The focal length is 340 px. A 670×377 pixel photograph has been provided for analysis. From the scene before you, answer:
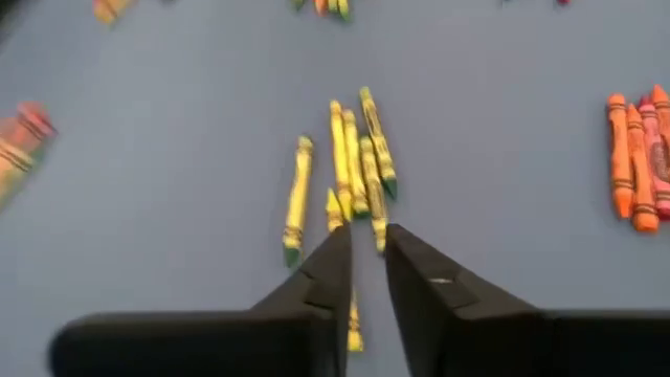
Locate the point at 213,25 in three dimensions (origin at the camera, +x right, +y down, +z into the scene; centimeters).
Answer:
(-11.2, -15.3, 31.8)

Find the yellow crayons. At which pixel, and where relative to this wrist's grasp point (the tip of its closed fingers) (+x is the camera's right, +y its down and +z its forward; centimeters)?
(354, 165), offset (0.3, -3.3, 10.6)

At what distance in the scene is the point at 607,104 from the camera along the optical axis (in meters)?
0.230

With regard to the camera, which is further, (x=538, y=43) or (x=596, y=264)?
(x=538, y=43)

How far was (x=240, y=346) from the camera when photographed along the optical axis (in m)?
0.035

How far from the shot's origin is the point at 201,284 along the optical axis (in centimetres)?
19.5

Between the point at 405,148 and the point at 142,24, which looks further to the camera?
the point at 142,24

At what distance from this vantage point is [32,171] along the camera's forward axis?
250 millimetres

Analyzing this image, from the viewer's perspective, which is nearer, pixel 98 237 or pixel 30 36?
pixel 98 237

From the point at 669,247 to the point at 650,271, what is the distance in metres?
0.019

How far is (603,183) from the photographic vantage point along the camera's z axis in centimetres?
20.2

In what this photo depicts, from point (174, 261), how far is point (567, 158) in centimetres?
25.1

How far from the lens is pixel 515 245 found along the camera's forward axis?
0.619ft

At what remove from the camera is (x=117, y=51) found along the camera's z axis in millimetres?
311

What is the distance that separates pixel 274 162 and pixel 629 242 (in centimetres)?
21.2

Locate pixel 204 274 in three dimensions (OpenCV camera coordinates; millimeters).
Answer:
(-75, 50, 198)

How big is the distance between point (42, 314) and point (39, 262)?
3.5 cm

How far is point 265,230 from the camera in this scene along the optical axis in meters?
0.208
